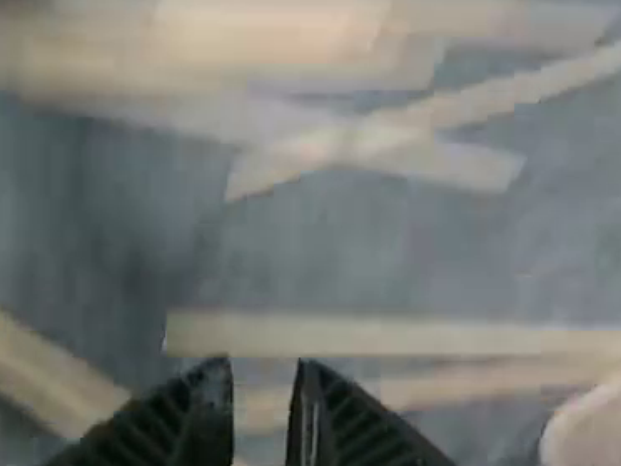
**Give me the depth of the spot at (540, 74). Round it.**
0.32 m or so.

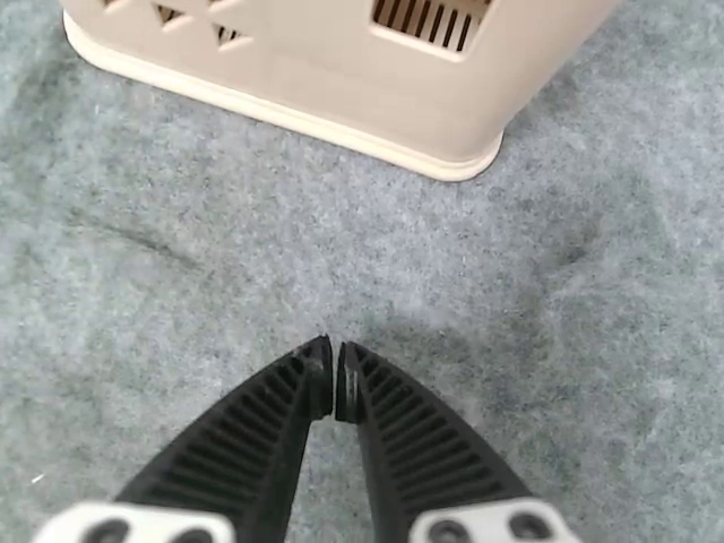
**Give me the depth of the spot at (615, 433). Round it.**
0.16 m or so.

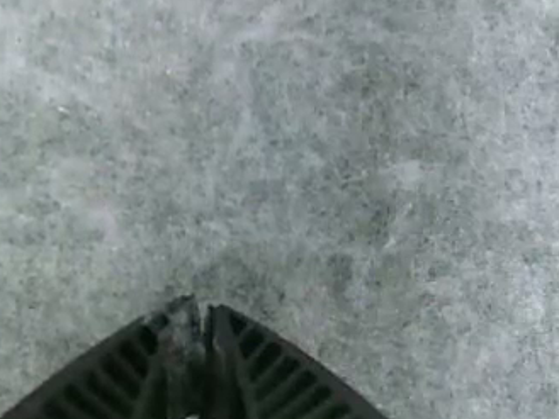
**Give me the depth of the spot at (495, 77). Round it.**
0.18 m or so.

